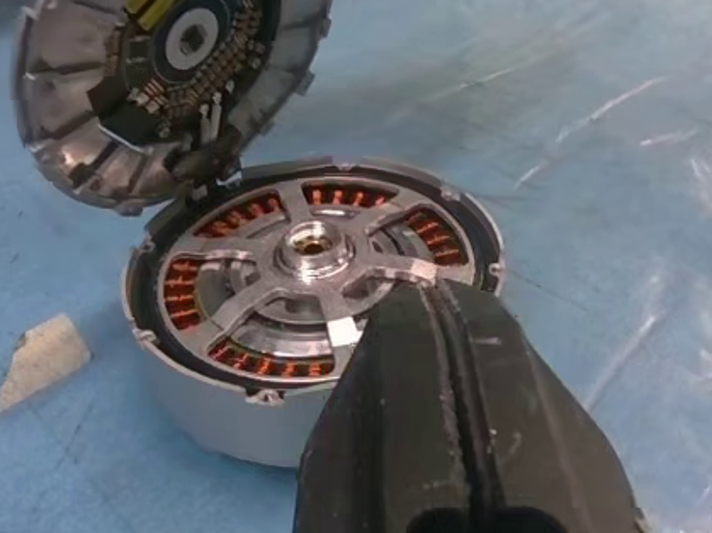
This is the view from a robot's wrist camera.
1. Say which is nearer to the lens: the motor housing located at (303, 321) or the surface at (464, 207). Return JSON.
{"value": "motor housing located at (303, 321)"}
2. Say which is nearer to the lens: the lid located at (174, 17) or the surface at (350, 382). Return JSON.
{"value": "surface at (350, 382)"}
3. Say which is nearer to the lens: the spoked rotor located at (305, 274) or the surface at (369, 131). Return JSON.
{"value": "spoked rotor located at (305, 274)"}
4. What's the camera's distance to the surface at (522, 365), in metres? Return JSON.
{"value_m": 0.077}
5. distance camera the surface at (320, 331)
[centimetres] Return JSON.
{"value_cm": 15.1}
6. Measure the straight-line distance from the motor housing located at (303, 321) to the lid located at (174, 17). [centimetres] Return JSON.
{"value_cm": 7.5}
